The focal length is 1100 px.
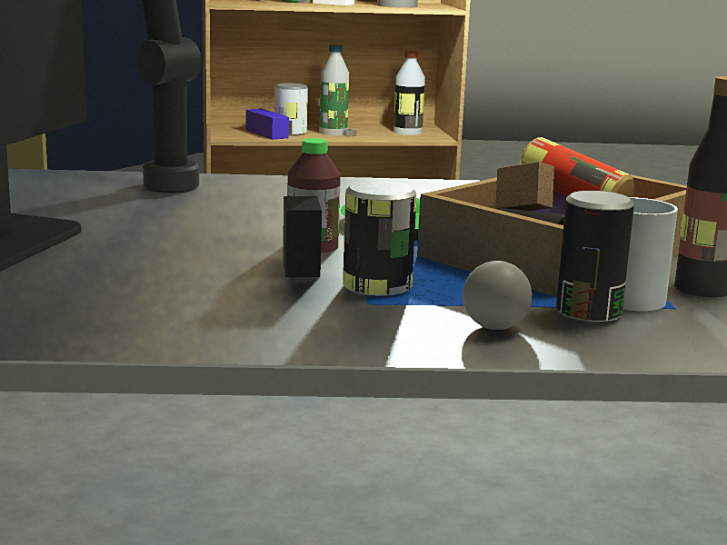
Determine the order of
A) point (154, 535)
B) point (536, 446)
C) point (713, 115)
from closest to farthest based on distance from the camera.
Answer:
point (713, 115), point (154, 535), point (536, 446)

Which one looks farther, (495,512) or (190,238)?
(495,512)

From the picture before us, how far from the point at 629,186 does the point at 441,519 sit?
96.4 centimetres

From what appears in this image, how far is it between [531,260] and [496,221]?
0.059 metres

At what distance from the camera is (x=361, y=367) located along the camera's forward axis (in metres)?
0.967

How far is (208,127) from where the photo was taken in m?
2.392

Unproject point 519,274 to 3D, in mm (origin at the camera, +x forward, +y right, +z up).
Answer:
(1045, 148, -2)

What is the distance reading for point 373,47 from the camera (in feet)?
8.645

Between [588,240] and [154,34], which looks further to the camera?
[154,34]

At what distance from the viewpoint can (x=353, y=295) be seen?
3.782 ft

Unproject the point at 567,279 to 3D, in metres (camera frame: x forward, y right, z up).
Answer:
(1.092, 0.202, -0.007)

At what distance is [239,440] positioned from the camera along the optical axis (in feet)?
7.668

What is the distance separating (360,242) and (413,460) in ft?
4.010

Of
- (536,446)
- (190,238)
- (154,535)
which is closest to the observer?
(190,238)

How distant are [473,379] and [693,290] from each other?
34.8 cm

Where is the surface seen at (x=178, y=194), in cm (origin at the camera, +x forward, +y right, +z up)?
(154.9, -26.0, 10.9)

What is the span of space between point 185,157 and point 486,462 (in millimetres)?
1032

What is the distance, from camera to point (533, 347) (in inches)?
40.43

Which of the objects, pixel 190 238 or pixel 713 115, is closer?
pixel 713 115

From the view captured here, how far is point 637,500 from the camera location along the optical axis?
84.44 inches

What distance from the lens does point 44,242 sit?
1.268 metres

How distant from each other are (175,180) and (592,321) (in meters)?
0.696

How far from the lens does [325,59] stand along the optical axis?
2.624 metres
